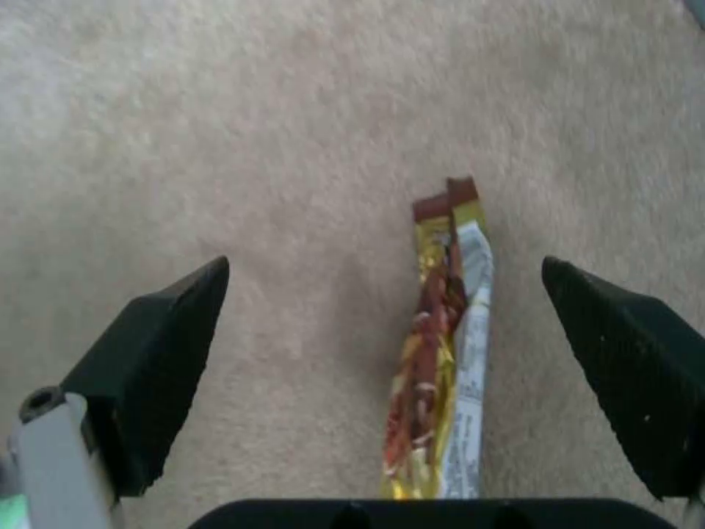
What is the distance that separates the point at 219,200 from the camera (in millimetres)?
223

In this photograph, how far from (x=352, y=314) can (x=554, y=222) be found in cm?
12.0

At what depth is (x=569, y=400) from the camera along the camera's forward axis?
0.177 m

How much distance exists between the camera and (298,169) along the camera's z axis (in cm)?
22.5

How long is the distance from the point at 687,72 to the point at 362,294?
230 millimetres

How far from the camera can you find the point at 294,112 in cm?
23.8

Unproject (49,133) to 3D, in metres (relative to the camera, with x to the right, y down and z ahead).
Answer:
(-0.215, -0.069, 0.252)

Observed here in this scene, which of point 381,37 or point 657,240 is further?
point 381,37

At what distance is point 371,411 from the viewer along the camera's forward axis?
0.594 feet

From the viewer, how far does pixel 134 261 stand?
0.216m

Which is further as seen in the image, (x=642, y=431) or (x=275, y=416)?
(x=275, y=416)

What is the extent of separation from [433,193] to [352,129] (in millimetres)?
62

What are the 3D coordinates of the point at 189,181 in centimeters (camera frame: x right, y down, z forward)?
(-10.5, -4.0, 22.9)

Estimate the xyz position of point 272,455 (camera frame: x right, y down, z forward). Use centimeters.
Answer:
(-4.0, 7.2, 17.8)

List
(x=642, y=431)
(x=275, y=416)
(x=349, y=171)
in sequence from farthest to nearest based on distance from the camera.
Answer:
(x=349, y=171) > (x=275, y=416) > (x=642, y=431)

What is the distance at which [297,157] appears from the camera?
0.227 metres

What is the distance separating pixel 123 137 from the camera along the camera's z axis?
0.802ft

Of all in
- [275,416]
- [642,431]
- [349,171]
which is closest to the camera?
[642,431]

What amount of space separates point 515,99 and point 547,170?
42mm

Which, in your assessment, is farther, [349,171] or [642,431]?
[349,171]

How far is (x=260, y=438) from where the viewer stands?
0.592 feet

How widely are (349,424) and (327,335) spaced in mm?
37

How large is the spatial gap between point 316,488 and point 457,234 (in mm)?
121
